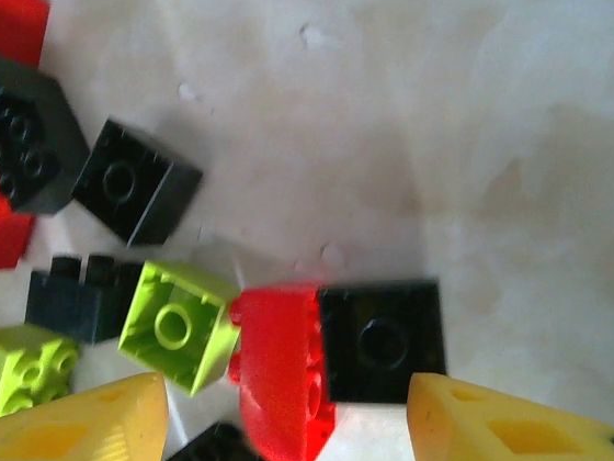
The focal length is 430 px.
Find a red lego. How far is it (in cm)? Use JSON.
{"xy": [288, 413], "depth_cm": 11.3}
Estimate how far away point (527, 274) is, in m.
0.119
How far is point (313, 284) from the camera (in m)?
0.137
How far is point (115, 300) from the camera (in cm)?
14.4
